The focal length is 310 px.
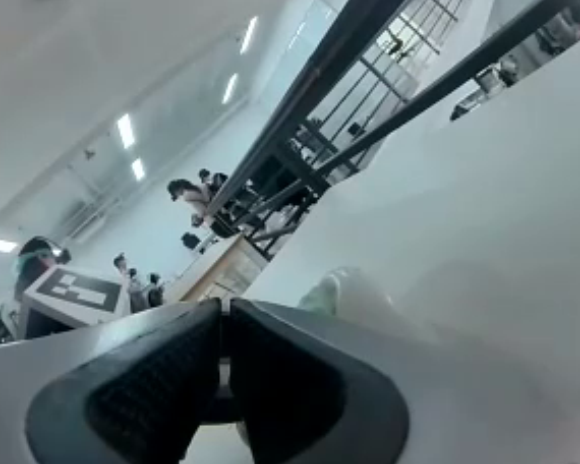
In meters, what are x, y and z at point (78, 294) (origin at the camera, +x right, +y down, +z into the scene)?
(-0.137, 0.048, 0.177)

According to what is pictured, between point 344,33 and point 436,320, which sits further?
point 344,33

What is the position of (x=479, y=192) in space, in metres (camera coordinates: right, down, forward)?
(0.190, -0.032, 0.294)

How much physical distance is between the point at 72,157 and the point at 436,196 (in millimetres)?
2924

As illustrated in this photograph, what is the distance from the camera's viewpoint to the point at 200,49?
2.656 metres

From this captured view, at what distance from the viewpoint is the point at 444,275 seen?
25.8 centimetres

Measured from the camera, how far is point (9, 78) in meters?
1.817

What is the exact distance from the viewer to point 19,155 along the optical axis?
194.1cm

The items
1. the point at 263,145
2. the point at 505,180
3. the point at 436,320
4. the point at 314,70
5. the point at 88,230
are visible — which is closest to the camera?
the point at 436,320

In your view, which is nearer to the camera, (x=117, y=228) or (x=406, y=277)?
(x=406, y=277)

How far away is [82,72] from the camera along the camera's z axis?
214.0 cm

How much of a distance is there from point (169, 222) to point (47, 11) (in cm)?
418.3

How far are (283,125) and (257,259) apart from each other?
112.5 cm

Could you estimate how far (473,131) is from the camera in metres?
0.386

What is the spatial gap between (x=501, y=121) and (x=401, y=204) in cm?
16.6

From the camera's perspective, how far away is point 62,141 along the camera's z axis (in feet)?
6.924

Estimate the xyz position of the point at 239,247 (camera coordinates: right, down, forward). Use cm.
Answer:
(-30.2, 9.7, 185.8)

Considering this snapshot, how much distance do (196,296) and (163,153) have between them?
170.52 inches

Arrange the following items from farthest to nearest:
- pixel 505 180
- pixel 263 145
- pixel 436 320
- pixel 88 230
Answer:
pixel 88 230 → pixel 263 145 → pixel 505 180 → pixel 436 320

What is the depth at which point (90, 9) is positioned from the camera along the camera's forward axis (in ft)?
6.897

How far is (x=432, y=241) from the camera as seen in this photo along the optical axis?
30.7 cm

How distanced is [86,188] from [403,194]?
561.0 cm

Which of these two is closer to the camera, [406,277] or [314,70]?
[406,277]
